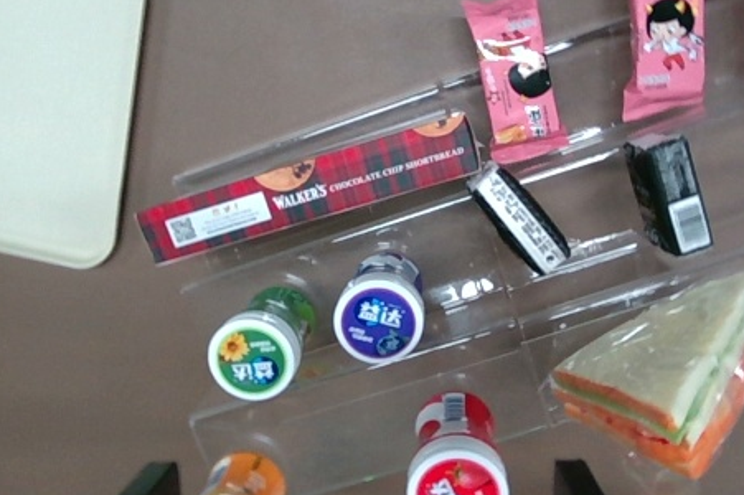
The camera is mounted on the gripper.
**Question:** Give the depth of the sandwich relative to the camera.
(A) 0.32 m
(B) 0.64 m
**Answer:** (A) 0.32 m

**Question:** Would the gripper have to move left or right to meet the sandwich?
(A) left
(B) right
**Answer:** (B) right

